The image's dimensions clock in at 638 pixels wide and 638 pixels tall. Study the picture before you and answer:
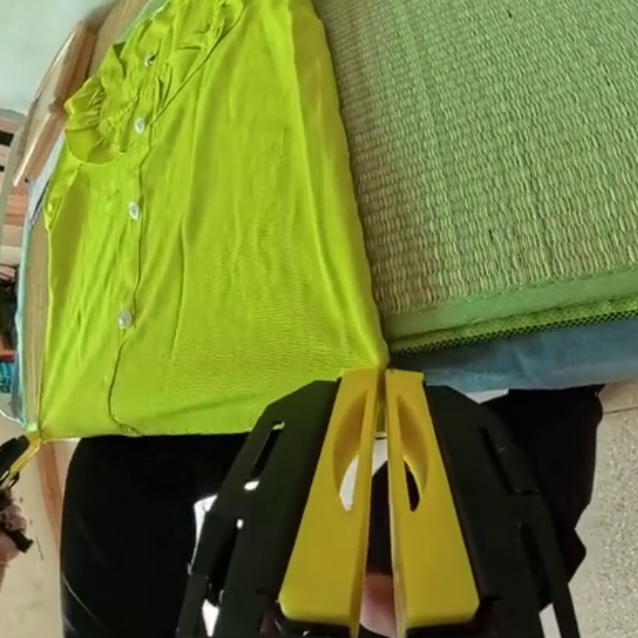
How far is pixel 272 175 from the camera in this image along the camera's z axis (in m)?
0.26

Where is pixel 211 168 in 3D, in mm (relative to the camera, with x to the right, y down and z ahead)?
(-92, -127, 312)

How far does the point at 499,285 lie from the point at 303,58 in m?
0.21

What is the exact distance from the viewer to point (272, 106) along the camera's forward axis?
275 mm

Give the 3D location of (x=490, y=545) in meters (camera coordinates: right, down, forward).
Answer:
(0.031, 0.042, 0.058)

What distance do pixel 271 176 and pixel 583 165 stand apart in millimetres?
193

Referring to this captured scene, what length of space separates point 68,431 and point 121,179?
314 mm

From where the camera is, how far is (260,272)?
0.25 metres

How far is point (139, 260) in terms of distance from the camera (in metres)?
0.36

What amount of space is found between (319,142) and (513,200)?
118mm

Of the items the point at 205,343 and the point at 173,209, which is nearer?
the point at 205,343

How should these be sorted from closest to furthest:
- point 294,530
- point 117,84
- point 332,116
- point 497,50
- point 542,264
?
1. point 294,530
2. point 542,264
3. point 497,50
4. point 332,116
5. point 117,84

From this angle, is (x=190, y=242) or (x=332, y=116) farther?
(x=190, y=242)

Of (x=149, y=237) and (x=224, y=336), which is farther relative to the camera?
(x=149, y=237)

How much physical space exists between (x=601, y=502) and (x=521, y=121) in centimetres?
64.9

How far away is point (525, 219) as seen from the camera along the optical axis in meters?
0.16

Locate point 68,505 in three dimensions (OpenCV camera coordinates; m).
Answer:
(-0.322, 0.211, 0.389)

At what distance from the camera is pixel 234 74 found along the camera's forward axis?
0.32 meters

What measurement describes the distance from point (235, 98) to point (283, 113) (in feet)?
0.25

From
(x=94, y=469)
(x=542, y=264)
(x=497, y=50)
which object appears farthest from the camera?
(x=94, y=469)

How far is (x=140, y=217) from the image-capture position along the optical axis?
376 millimetres

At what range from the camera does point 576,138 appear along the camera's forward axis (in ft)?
0.48

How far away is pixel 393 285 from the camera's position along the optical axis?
0.20m
